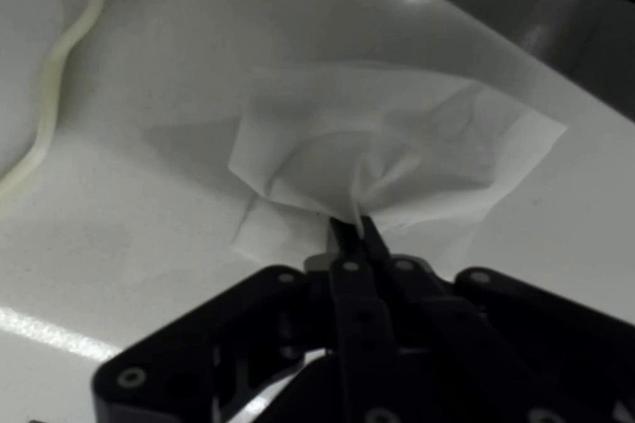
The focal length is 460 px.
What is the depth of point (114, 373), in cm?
8.6
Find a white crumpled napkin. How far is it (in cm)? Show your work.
Position in the image: (393, 123)
Opposite edges: (229, 162), (527, 172)
Size in the image = √((527 - 229)² + (172 - 162)²) = 298 px
Real size ≈ 11.1 cm
Depth = focal length · real size / size in the image = 460 · 11.1 / 298 = 17.1 cm
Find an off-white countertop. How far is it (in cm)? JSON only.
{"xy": [162, 223], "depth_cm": 16.4}
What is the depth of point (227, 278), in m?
0.172
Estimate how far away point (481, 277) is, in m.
0.119
